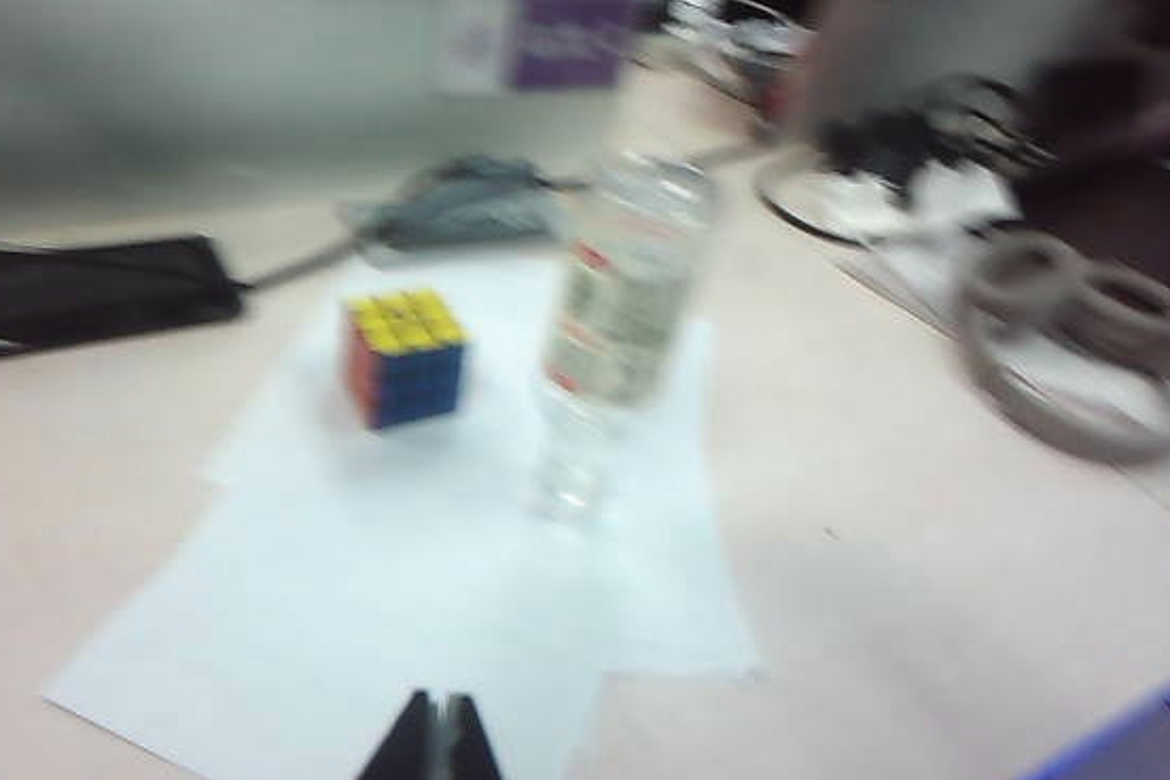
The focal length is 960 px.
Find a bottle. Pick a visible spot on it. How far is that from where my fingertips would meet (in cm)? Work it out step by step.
Where the fingertips would meet: at (441, 709), depth ≈ 9.5 cm
Bottle: at (624, 312), depth ≈ 42.1 cm
Ahead = object depth - fingertip depth = 42.1 - 9.5 = 32.6 cm
Right of the fingertips ≈ 4.8 cm
Down from the fingertips ≈ -4.3 cm
Total distance = √(ahead² + right² + down²) = √(32.6² + 4.8² + (-4.3)²) = 33.2 cm
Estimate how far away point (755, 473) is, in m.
0.575
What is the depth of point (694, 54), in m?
1.164
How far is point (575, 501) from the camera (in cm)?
53.1
